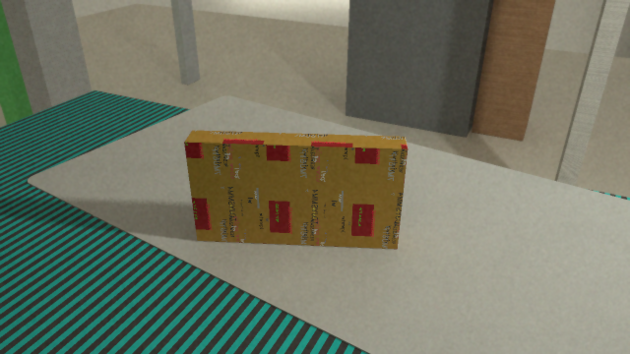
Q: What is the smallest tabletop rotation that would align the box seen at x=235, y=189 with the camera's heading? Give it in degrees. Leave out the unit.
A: 87
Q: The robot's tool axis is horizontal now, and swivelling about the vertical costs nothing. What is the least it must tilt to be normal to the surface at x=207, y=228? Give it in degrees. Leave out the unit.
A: 0
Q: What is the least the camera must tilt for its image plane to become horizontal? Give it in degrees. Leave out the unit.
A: 61
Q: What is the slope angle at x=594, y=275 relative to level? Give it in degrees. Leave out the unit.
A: 0
